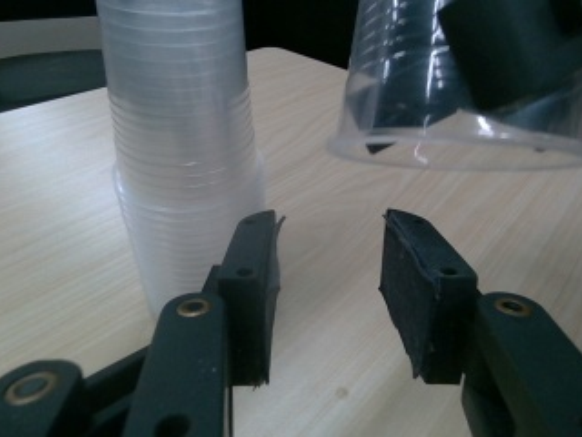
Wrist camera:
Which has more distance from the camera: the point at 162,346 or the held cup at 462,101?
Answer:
held cup at 462,101
